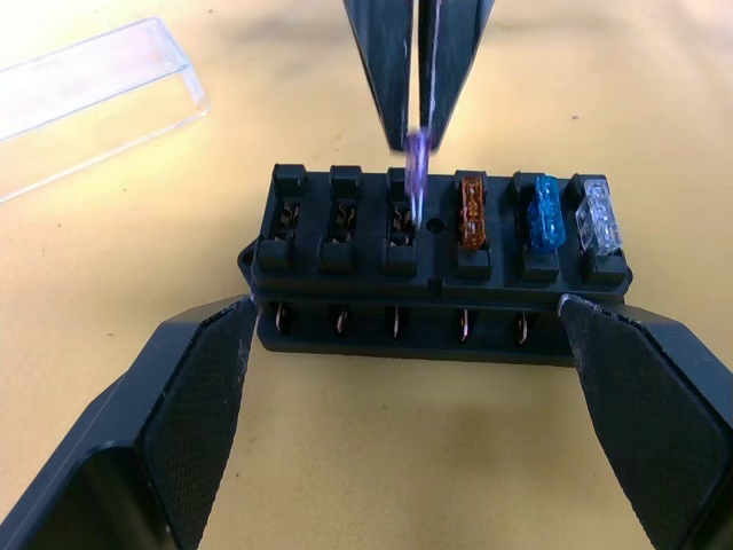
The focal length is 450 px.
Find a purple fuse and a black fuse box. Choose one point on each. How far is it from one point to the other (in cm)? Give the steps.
Purple fuse: pixel (418, 148), depth: about 9.3 cm
Black fuse box: pixel (339, 269), depth: about 10.9 cm
Offset across the image: about 3.0 cm
Depth offset = 10.9 - 9.3 = 1.6 cm
Total distance = sqrt(offset across the image^2 + depth offset^2) = sqrt(3.0^2 + 1.6^2) = 3.4 cm
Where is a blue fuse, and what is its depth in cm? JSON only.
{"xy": [543, 212], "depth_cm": 10.9}
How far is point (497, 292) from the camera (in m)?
0.108
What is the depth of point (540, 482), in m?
0.105
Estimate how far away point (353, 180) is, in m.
0.119
